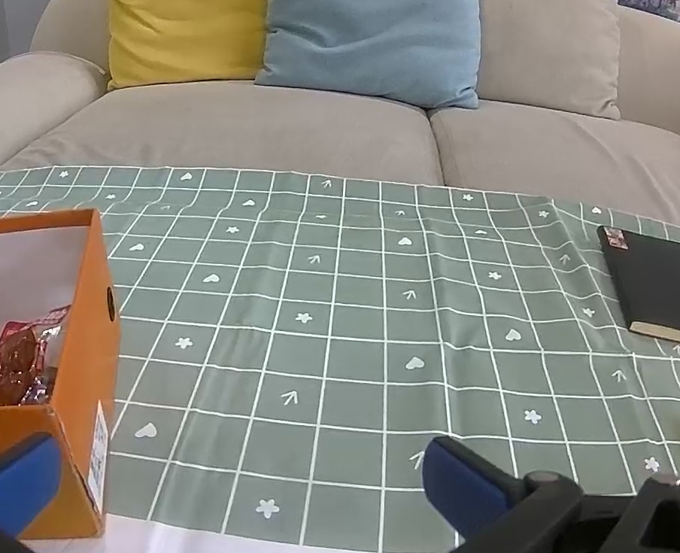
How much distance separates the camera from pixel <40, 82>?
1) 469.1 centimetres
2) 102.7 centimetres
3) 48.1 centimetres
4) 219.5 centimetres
2)
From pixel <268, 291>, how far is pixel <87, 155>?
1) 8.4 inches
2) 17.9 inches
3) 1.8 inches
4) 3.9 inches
2)
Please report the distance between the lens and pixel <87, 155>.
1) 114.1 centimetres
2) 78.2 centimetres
2)
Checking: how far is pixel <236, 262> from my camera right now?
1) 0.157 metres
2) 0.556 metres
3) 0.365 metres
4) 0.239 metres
2)
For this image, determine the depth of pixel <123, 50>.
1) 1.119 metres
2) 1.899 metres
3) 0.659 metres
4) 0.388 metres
1)
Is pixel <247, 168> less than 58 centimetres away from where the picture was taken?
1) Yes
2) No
2)
